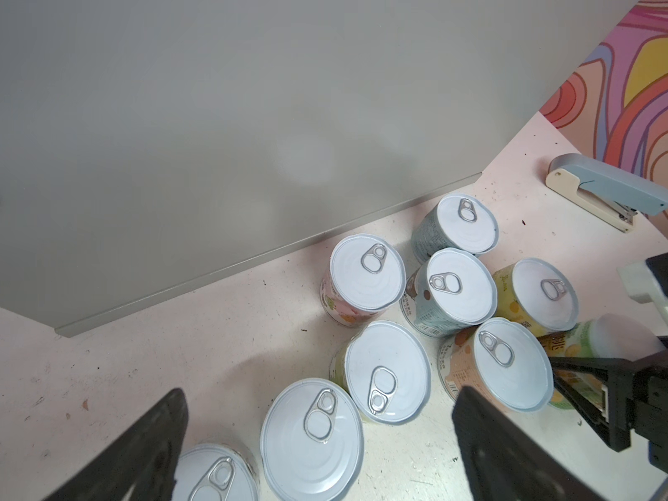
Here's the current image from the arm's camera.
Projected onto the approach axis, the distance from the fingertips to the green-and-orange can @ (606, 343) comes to 12.1 centimetres.
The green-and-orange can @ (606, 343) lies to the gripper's right.
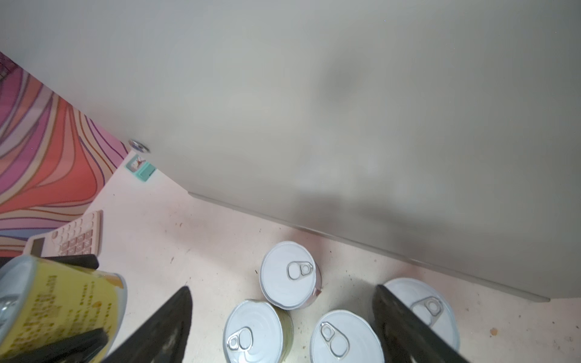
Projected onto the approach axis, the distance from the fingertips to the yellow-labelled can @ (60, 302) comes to 2.3 centimetres.
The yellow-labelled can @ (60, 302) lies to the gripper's left.
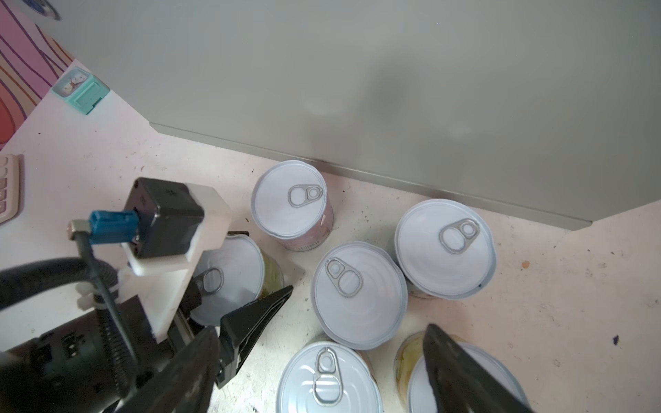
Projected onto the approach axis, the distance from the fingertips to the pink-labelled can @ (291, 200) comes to 13.7 centimetres.
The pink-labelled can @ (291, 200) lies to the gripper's left.
